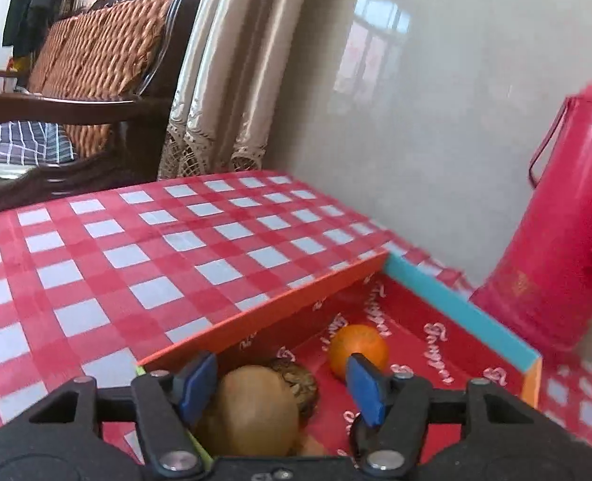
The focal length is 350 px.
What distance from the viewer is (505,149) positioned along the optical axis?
1.395 feet

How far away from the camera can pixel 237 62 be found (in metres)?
0.566

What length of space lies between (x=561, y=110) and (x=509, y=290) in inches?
8.41

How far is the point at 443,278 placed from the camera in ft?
1.360

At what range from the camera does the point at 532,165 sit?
0.355 meters

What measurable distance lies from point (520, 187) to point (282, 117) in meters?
0.451

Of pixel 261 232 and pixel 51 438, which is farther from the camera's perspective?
pixel 261 232

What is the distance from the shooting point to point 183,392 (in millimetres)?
86

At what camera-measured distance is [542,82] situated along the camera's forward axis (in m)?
0.367

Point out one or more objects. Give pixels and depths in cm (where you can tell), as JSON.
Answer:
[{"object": "walnut", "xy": [300, 379], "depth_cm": 18.5}, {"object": "red thermos", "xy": [590, 221]}, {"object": "red box", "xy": [463, 303], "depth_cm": 26.6}, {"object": "orange", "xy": [361, 347]}, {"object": "brown kiwi", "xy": [253, 415]}]

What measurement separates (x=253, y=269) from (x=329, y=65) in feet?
1.462

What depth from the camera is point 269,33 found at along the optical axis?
0.547 metres

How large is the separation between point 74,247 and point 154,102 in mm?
487

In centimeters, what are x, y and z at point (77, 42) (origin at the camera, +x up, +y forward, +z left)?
(79.3, 99.7, 81.8)

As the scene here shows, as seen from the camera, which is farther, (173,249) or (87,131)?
(87,131)

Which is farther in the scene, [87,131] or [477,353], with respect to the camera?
[87,131]

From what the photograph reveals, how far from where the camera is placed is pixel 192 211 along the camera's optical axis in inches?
15.47

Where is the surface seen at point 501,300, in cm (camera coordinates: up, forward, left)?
(-6.1, 34.0, -23.0)
